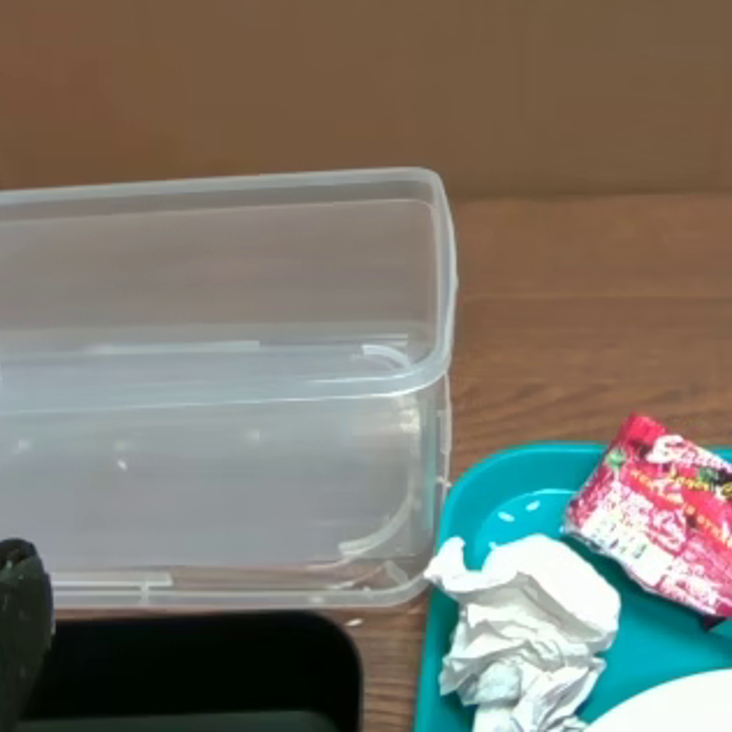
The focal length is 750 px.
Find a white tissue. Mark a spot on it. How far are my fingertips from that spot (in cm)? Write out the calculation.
Where the fingertips would meet: at (402, 584), depth ≈ 9.5 cm
White tissue: at (538, 603), depth ≈ 24.5 cm
Ahead = object depth - fingertip depth = 24.5 - 9.5 = 15.0 cm
Right of the fingertips ≈ 4.3 cm
Down from the fingertips ≈ 6.0 cm
Distance = √(ahead² + right² + down²) = √(15.0² + 4.3² + 6.0²) = 16.7 cm
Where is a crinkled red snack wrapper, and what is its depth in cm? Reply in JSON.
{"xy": [672, 510], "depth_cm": 29.2}
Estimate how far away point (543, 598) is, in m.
0.24
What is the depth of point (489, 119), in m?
0.59
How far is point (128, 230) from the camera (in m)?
0.40
